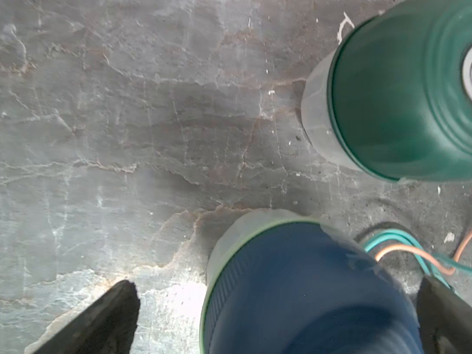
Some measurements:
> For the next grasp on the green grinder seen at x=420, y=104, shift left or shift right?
right
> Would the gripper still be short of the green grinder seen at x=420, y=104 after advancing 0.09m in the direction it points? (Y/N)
N
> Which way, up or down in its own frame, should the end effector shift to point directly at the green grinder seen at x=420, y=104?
up
